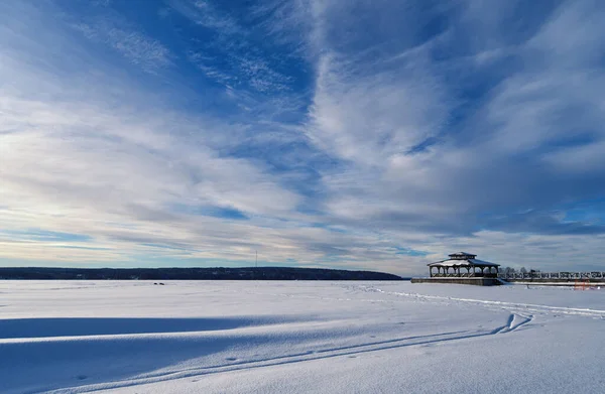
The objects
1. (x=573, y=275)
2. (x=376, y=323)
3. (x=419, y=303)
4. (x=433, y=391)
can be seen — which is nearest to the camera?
(x=433, y=391)

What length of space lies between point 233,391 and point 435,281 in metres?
42.1

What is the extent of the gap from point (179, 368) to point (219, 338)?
1.57 m

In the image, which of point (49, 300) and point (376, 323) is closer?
point (376, 323)

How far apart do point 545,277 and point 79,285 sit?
150 ft

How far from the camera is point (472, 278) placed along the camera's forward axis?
128 feet

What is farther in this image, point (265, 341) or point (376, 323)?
point (376, 323)

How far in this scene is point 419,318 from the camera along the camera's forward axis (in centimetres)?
994

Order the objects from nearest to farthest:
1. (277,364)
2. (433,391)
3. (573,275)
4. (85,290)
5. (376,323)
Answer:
(433,391) < (277,364) < (376,323) < (85,290) < (573,275)

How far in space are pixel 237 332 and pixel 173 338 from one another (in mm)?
1370

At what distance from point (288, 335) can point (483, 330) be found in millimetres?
4018

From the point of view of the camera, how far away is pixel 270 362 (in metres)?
5.50

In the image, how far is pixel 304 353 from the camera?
605 cm

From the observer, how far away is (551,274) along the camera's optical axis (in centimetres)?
4128

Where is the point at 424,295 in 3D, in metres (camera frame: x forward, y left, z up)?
(21.25, -6.44, -5.24)

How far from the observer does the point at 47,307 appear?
12445 mm

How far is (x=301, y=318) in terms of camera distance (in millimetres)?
9805

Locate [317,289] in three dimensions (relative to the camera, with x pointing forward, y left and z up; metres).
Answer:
(28.23, -1.03, -6.54)

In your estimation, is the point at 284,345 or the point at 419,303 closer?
the point at 284,345

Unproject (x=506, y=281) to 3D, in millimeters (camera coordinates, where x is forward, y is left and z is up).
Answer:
(43688, -22263, -9235)

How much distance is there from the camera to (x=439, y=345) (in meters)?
6.34

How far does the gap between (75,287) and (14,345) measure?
98.8 ft

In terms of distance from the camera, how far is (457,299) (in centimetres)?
1797
